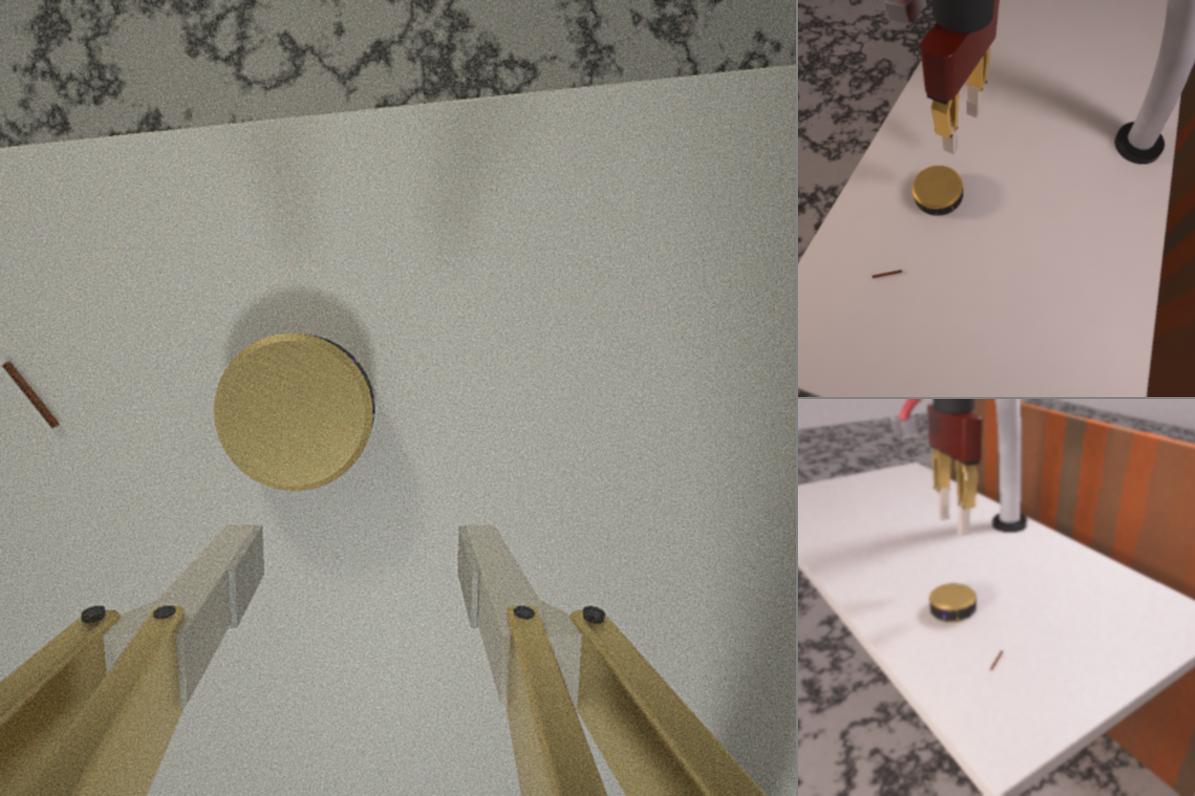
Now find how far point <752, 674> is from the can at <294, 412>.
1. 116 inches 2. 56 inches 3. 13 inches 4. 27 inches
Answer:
3.
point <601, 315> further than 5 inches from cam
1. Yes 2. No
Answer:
1.
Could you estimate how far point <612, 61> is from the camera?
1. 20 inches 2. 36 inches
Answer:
2.
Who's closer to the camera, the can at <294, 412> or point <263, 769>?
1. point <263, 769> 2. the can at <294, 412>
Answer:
2.
